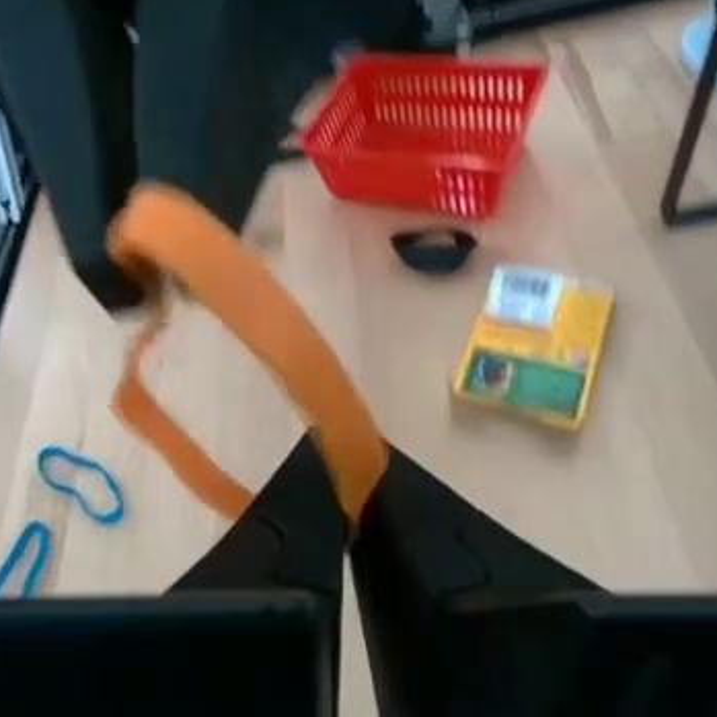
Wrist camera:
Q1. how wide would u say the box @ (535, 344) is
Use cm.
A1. 7.2

